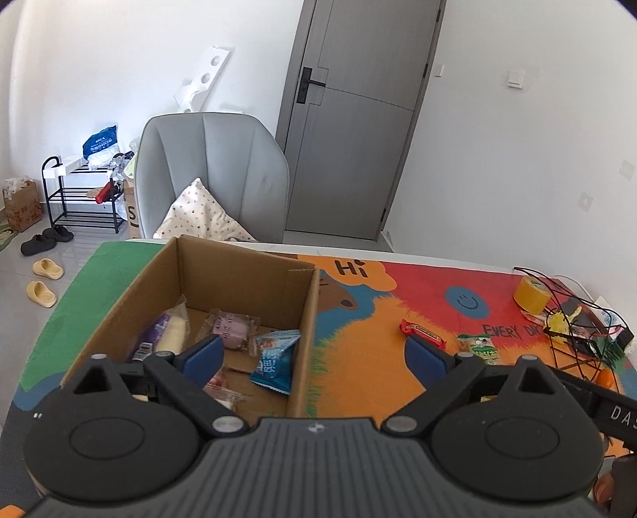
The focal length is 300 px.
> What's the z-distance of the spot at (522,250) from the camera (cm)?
Depth: 88.6cm.
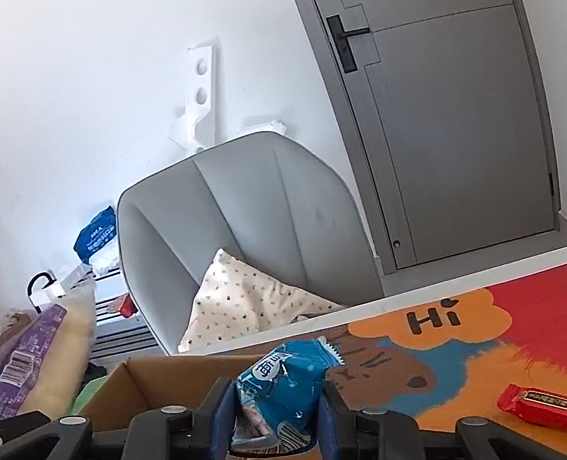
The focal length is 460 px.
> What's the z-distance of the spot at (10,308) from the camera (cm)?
Depth: 225.7cm.
